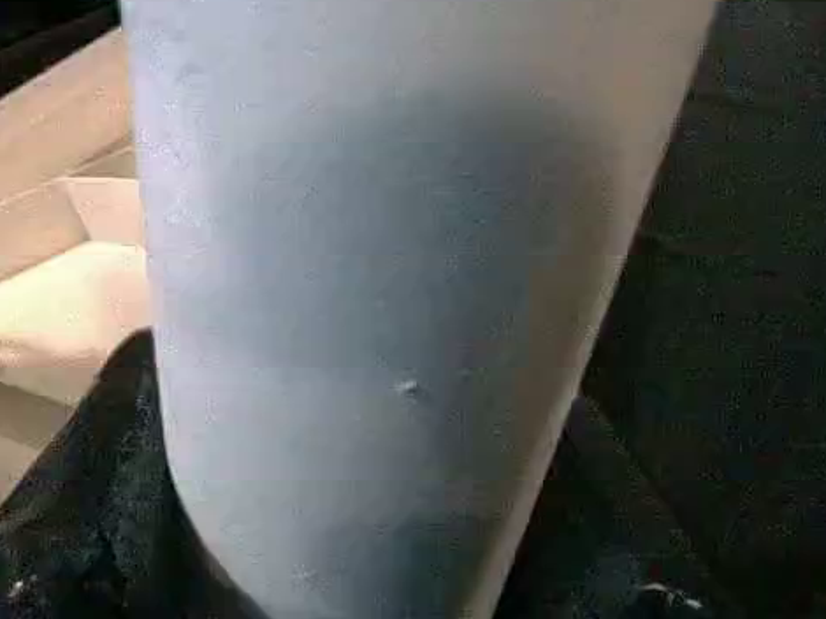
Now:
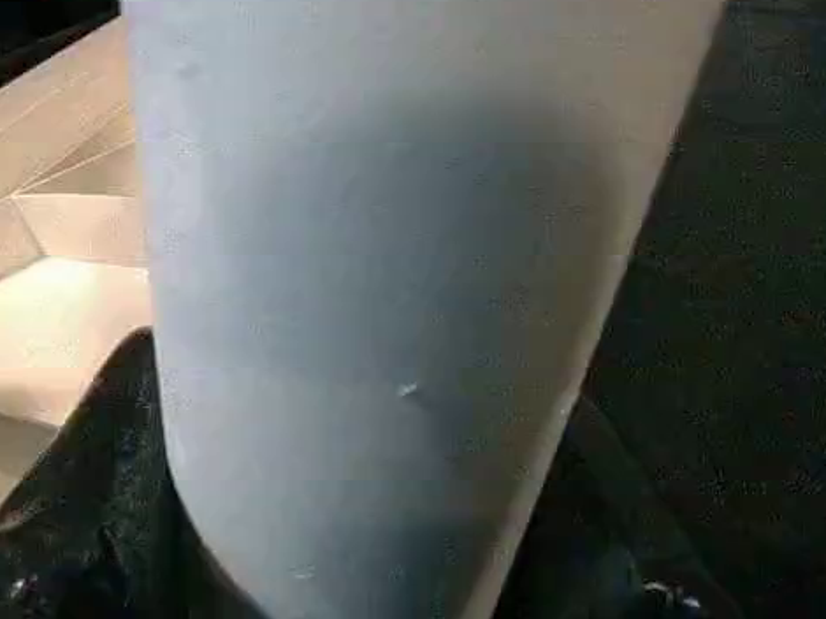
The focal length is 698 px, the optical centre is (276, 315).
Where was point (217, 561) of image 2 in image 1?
on the gripper
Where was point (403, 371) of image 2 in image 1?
moved
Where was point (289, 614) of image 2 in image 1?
moved
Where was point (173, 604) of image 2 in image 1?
on the gripper
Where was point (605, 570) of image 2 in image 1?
on the gripper
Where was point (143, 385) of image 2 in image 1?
on the gripper
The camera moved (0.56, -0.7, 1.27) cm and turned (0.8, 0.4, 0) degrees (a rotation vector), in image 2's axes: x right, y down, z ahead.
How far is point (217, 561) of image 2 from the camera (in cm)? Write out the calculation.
In image 1: it moves with the camera, so can't triangulate
Depth: about 7.0 cm
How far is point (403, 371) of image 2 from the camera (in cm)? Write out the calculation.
In image 1: it moved, so can't triangulate
Depth: about 5.4 cm
